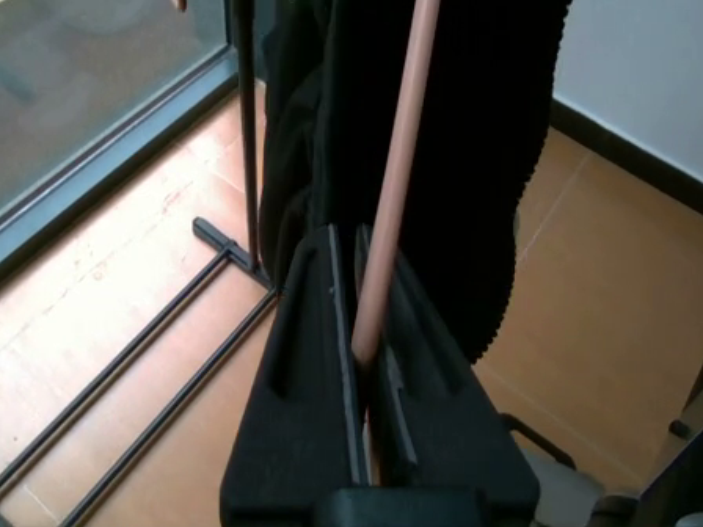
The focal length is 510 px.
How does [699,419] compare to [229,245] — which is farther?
[229,245]

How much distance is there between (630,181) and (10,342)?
1782 mm

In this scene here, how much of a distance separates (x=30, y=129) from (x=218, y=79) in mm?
606

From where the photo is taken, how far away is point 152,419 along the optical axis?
3.685ft

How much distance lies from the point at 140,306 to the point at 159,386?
0.721ft

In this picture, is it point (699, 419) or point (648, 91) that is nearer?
point (699, 419)

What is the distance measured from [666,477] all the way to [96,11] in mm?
1336

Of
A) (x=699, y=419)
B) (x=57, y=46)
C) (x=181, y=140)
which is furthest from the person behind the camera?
(x=181, y=140)

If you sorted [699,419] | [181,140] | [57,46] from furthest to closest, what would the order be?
[181,140] → [57,46] → [699,419]

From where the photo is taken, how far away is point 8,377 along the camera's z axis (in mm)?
1124

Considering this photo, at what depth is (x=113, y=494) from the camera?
1.042 metres

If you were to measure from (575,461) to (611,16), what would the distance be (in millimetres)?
1110

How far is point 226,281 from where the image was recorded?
4.345 ft

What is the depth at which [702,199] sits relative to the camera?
1.532 m

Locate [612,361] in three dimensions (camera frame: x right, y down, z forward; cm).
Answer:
(63.1, 23.9, 129.5)

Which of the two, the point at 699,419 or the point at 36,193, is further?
the point at 36,193

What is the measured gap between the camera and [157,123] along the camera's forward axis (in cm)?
146.1

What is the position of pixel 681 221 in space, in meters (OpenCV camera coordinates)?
(0.950, -0.121, 1.555)

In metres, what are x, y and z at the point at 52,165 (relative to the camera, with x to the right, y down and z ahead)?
(-0.798, -0.263, 1.287)

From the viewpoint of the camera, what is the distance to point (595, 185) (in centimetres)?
158.8

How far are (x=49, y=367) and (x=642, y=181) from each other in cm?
173.6

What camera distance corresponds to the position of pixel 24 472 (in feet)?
3.397

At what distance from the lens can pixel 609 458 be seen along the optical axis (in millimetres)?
1155
